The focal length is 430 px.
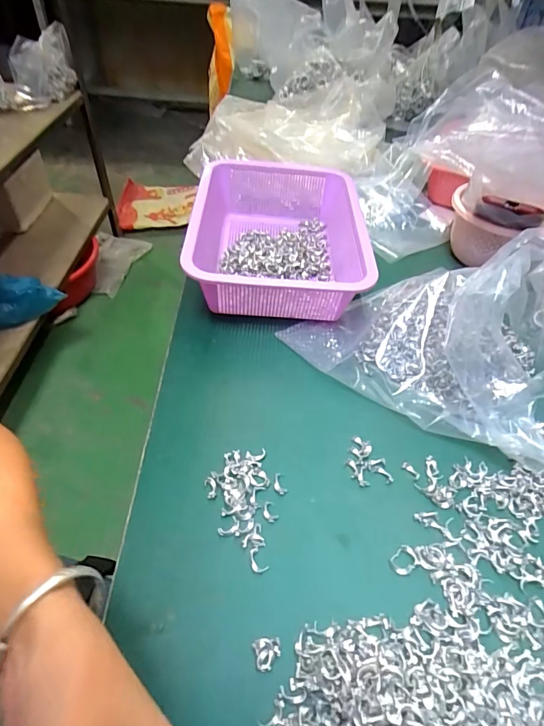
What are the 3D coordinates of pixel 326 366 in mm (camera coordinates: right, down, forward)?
(61, 4, 475)

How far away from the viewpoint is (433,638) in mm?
311

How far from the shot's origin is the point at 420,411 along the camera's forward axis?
438mm

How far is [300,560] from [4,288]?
1.15m

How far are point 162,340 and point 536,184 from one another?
117.1cm

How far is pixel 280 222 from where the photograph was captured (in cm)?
67.7

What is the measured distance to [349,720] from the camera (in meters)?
0.27

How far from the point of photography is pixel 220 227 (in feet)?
2.14

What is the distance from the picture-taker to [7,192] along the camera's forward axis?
1.41m

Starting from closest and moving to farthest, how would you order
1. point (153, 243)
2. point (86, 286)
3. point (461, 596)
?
1. point (461, 596)
2. point (86, 286)
3. point (153, 243)

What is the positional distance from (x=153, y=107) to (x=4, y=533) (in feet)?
9.15

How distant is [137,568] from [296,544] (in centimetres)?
12.7

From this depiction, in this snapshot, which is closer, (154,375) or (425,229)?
(425,229)

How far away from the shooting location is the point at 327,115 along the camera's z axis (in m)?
0.90

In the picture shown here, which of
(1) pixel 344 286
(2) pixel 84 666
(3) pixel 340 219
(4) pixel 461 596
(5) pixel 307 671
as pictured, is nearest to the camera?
(2) pixel 84 666

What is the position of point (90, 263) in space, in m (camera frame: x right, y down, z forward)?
(-0.664, -0.365, 1.575)

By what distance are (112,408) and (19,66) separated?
3.456 feet

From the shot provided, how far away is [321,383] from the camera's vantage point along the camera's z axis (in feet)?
1.52

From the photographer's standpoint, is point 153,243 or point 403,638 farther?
point 153,243

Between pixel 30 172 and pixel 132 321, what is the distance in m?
0.66

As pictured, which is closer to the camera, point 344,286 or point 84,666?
point 84,666

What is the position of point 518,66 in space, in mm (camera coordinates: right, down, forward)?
(421, -504, 732)

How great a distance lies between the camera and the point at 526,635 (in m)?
0.32
